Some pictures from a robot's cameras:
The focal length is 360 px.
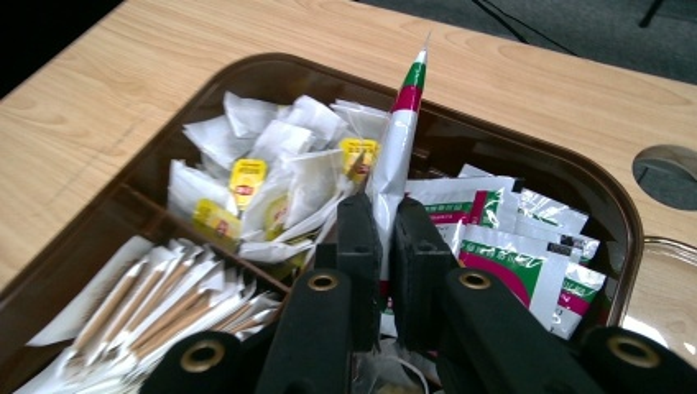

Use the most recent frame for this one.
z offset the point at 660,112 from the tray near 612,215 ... 3.2 in
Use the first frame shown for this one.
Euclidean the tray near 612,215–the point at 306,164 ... 6.1 in
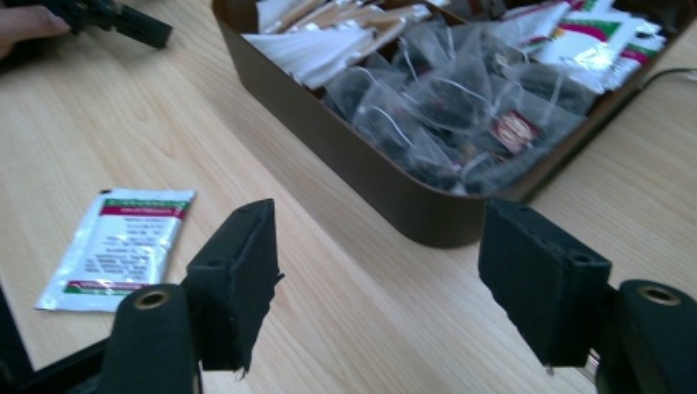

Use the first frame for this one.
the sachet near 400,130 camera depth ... 3.9 in
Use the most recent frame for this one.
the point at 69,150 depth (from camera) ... 10.6 in
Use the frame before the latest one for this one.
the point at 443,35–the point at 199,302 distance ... 11.2 in
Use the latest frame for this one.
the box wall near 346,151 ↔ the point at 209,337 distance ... 6.0 in
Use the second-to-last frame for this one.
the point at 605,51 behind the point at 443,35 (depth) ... 30.6 in
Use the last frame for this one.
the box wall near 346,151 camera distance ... 8.2 in
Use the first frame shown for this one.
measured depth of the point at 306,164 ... 8.0 in
